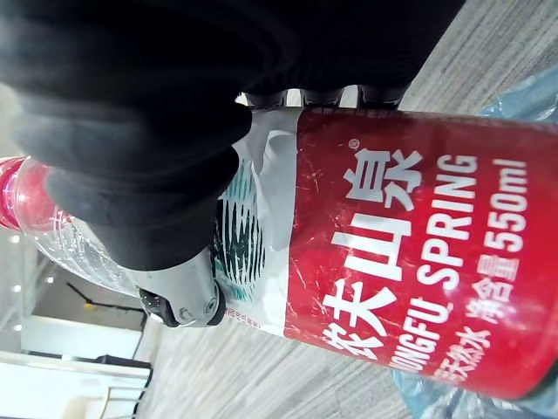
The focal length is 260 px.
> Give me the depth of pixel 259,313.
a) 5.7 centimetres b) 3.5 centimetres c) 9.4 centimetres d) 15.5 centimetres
c
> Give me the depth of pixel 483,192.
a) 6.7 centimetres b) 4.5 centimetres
a
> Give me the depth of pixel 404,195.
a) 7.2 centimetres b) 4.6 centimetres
a
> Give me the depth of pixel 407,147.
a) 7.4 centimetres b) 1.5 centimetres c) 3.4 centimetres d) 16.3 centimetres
a
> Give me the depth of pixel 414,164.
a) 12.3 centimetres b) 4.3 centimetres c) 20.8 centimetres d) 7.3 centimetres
d
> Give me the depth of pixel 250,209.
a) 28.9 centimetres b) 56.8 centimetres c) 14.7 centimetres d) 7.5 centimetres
d
